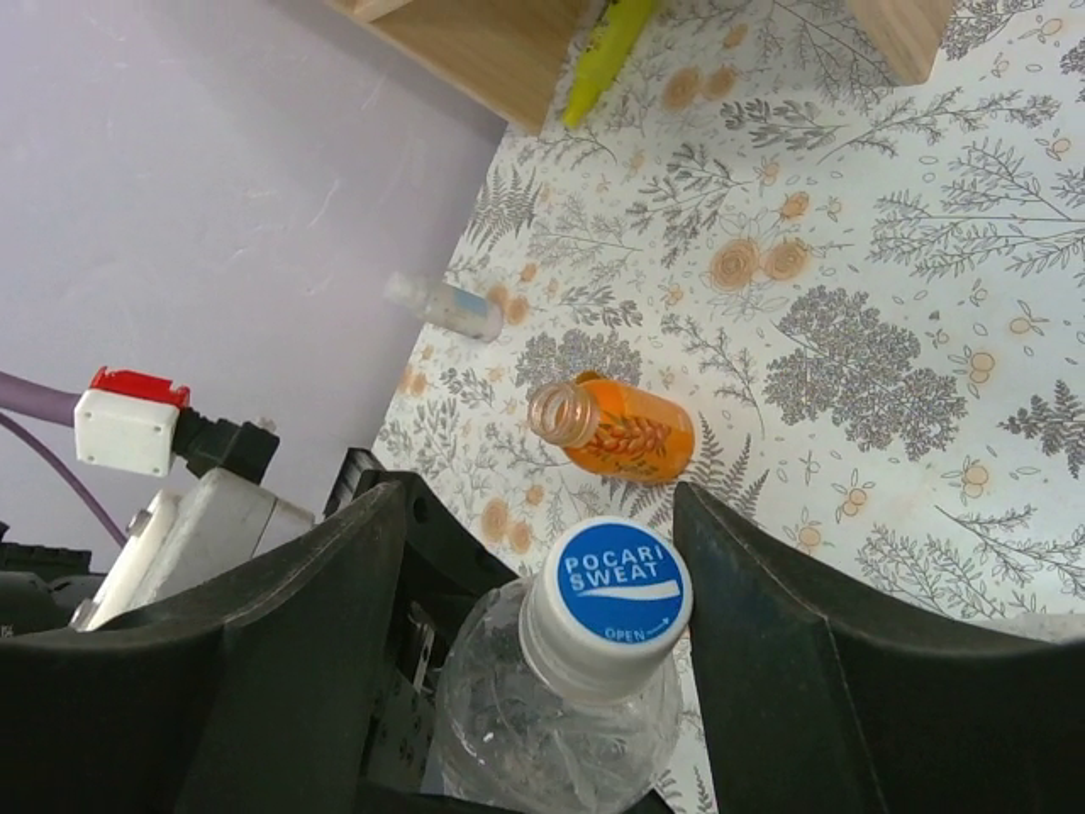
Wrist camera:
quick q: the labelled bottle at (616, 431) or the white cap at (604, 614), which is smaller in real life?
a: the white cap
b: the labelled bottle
a
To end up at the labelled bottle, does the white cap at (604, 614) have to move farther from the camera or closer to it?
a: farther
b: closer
a
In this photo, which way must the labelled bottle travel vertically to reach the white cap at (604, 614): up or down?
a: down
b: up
a
